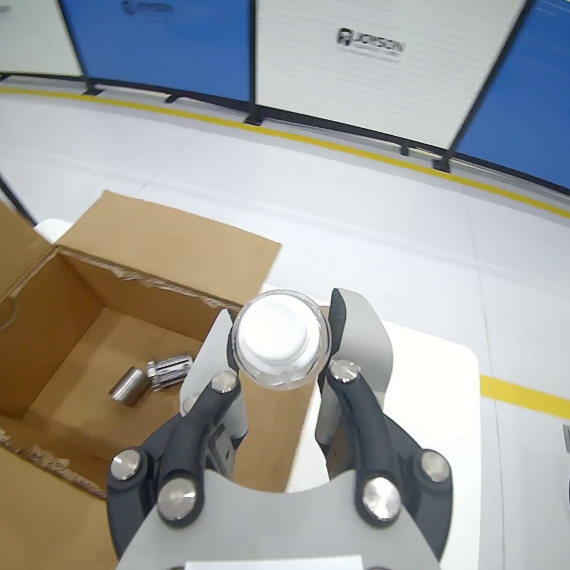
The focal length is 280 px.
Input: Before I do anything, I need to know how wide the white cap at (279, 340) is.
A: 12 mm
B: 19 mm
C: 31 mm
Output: C: 31 mm
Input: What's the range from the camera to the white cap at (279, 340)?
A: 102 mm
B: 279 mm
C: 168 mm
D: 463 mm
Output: A: 102 mm
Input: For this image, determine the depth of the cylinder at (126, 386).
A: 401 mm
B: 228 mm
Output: A: 401 mm
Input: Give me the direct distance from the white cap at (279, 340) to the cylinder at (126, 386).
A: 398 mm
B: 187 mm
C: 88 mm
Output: A: 398 mm
